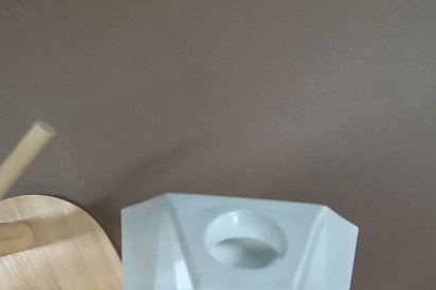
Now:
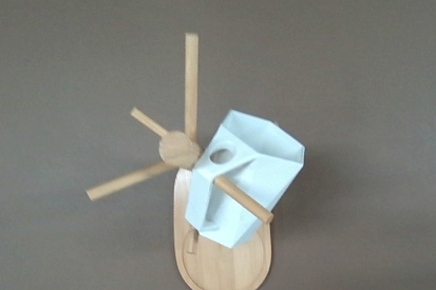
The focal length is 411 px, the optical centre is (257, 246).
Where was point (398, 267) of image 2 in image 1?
hidden
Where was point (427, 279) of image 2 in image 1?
[374, 282]
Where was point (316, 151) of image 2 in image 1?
[164, 159]
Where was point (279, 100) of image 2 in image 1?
[79, 99]
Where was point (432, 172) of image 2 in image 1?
[332, 139]
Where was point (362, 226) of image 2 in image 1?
hidden
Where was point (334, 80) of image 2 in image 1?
[153, 47]
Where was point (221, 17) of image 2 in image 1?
out of view
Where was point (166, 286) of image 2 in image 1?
out of view
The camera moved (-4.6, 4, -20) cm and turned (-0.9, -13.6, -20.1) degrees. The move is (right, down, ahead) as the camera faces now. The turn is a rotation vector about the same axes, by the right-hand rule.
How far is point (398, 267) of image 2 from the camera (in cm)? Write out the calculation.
Match in image 1: hidden, so can't triangulate
Depth by eye ≈ 59.7 cm
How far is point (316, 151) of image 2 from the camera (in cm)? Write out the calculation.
Match in image 1: (164, 159)
Lens distortion: small
With the camera's turn undone = (164, 159) rotated by (0.9, 13.6, 20.1) degrees = (297, 144)
Disparity in x = 297 − 316 = -19 px
Pixels from centre = 297 − 257 = 40 px
Depth = (focal length × move right − pixels from centre × move ahead) / disparity = (411 × (-4.6) − 40 × (-20)) / (-19) = (-1890.6 − (-800)) / (-19) = -1090.6 / (-19) = 57.4 cm
